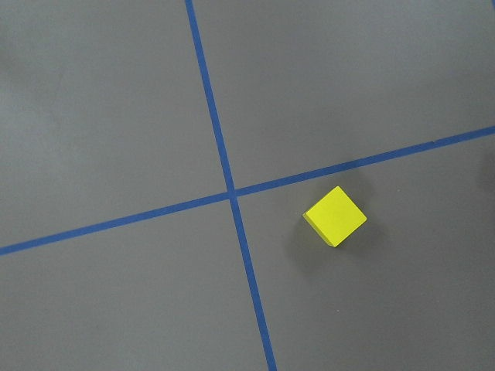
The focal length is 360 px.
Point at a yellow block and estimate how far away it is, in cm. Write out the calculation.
Location: (336, 216)
Opposite edges: (317, 232), (352, 201)
Span in the image = sqrt((352 - 317)**2 + (232 - 201)**2) = 47 px
Physical span ~ 5.4 cm
Depth = focal length * physical span / span in the image = 360 * 5.4 / 47 = 41.4 cm
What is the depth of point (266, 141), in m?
0.477
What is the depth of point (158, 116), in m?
0.490
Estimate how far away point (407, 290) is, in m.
0.446
